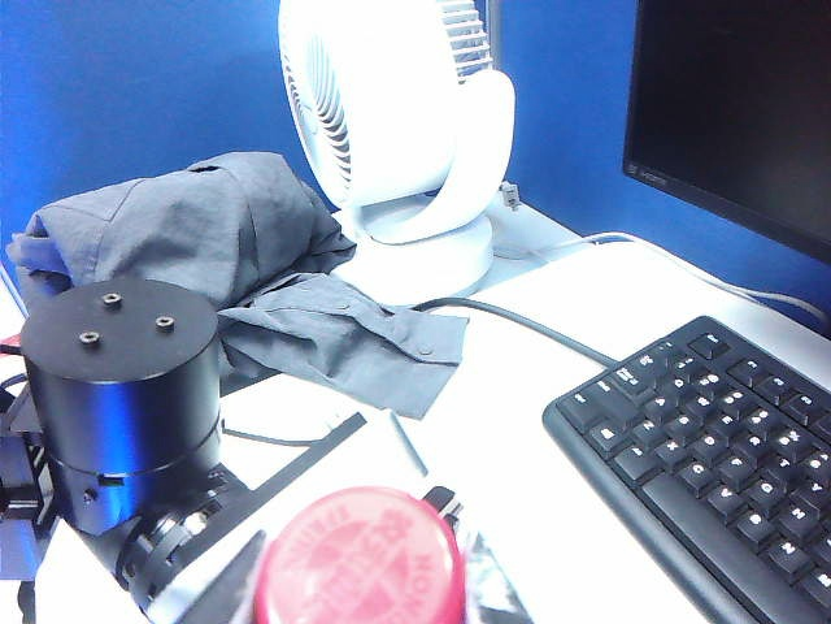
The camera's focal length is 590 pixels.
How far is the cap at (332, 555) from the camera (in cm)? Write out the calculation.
Real size ≈ 2.9 cm
Opposite edges: (261, 555), (462, 555)
Size in the image = 462 - 261 = 201 px
Depth = focal length · real size / size in the image = 590 · 2.9 / 201 = 8.5 cm
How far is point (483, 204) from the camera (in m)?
0.558
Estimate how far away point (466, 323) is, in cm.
48.7
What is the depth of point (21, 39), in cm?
50.0
